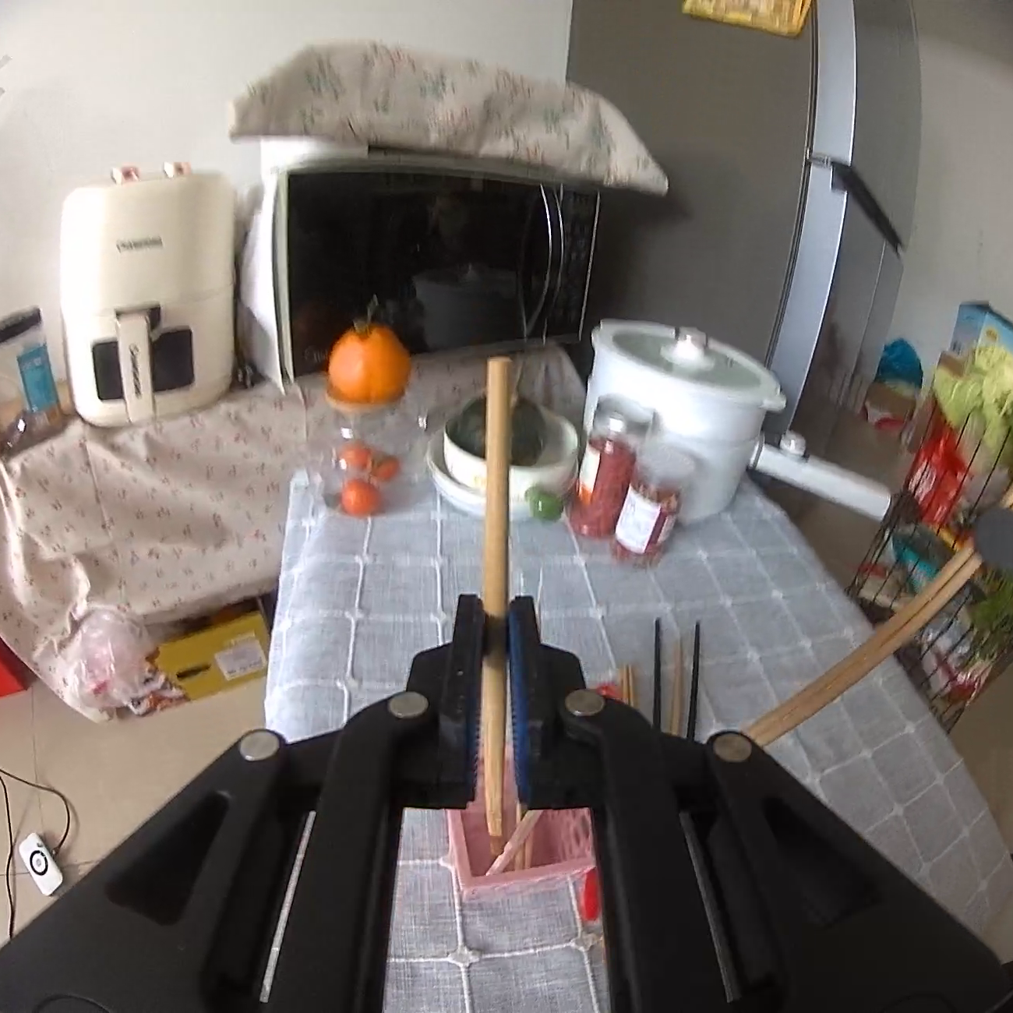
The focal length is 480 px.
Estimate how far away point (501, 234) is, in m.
0.546
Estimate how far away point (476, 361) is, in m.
0.674
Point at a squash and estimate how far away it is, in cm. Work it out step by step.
Location: (369, 364)
Endpoints: (329, 387), (399, 341)
Size in pixels = sqrt((399 - 329)^2 + (387 - 341)^2) = 84 px
Physical size ≈ 7.9 cm
Depth = focal length * physical size / size in pixels = 480 * 7.9 / 84 = 45.1 cm
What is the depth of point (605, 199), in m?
0.766
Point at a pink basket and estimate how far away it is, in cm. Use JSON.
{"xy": [560, 838], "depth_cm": 22.6}
